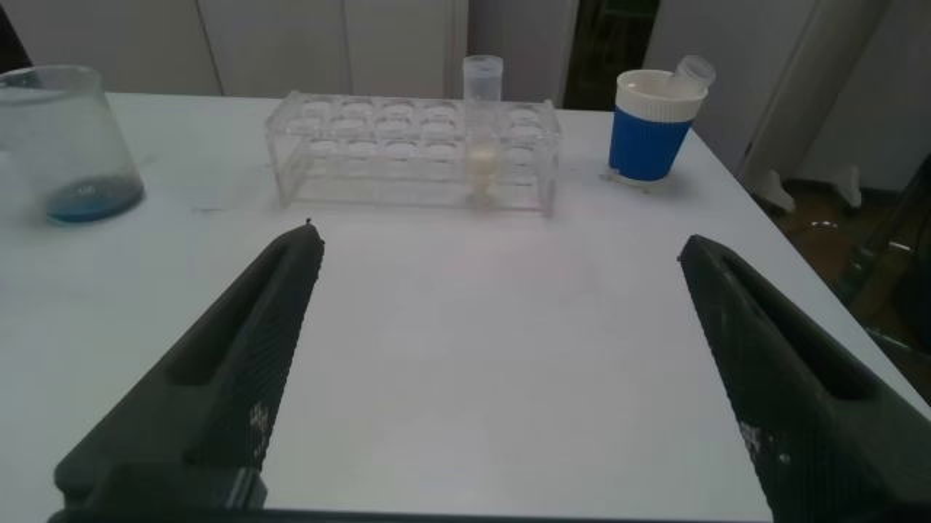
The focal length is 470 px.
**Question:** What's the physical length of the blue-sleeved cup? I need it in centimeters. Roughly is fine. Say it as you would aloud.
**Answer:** ten centimetres

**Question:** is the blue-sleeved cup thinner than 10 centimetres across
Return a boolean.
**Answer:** true

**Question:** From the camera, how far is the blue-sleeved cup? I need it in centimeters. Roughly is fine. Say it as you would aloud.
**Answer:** forty centimetres

